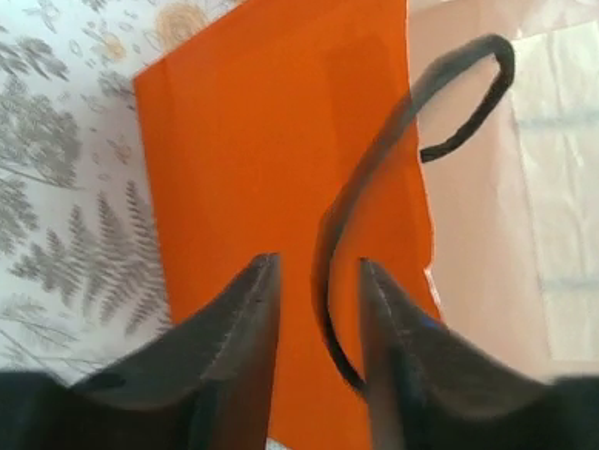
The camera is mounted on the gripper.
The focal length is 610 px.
Operator: Estimate the distance from the camera to point <210, 194>.
Robot: Roughly 323 millimeters.
Operator: How far into the scene is point <515, 255>, counting from the camera?
Robot: It's about 293 millimeters away.
Operator: In three-dimensional space, how far apart are point <93, 449> and point <515, 255>?
Robot: Best guess: 278 millimeters.
Operator: Using depth, how far is point <210, 194> from point <365, 156>?
Robot: Roughly 134 millimeters.
Operator: distance from camera to point <544, 436>?
Robot: 35 millimeters from the camera.
Operator: Depth reading at point <93, 449>?
Robot: It's roughly 43 millimeters from the lens.
Operator: depth check: point <444, 342> vs point <5, 287>, which is farther
Robot: I'd go with point <5, 287>.
